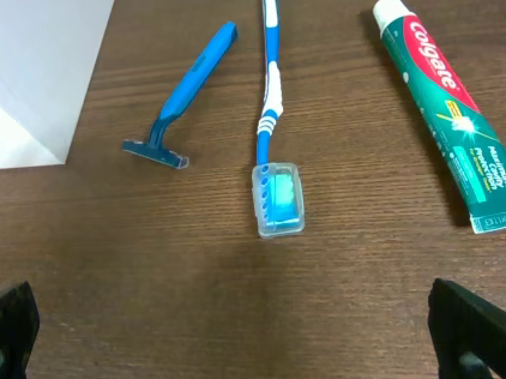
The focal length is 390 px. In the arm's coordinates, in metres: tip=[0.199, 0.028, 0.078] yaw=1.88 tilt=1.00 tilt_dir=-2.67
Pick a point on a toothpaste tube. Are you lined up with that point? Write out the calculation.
Toothpaste tube: pixel (505, 205)
Going straight down, the gripper lands at: (270, 346)
Error right in the image ≈ 0.106 m
Error up in the image ≈ 0.052 m
Image right, in the arm's axes = (cos(yaw), sin(yaw)) = (cos(1.88), sin(1.88)) = (-0.304, 0.953)
Image up, in the arm's axes = (-sin(yaw), cos(yaw)) = (-0.953, -0.304)
Move = error right × image right + error up × image up = 0.106 × (-0.304, 0.953) + 0.052 × (-0.953, -0.304) = (-0.082, 0.085) m
Goal = tip + move = (0.199, 0.028) + (-0.082, 0.085) = (0.117, 0.113) m
Length of the move = √((-0.082)² + 0.085²) = 0.118 m
Lined up (within 0.02 m)? 0.118 ≥ 0.02, so no
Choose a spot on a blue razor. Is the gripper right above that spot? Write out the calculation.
Blue razor: pixel (150, 150)
Going straight down, the gripper lands at: (270, 346)
Error right in the image ≈ -0.066 m
Error up in the image ≈ 0.106 m
Image right, in the arm's axes = (cos(yaw), sin(yaw)) = (cos(1.88), sin(1.88)) = (-0.304, 0.953)
Image up, in the arm's axes = (-sin(yaw), cos(yaw)) = (-0.953, -0.304)
Move = error right × image right + error up × image up = -0.066 × (-0.304, 0.953) + 0.106 × (-0.953, -0.304) = (-0.081, -0.095) m
Goal = tip + move = (0.199, 0.028) + (-0.081, -0.095) = (0.118, -0.067) m
Length of the move = √((-0.081)² + (-0.095)²) = 0.125 m
Lined up (within 0.02 m)? 0.125 ≥ 0.02, so no
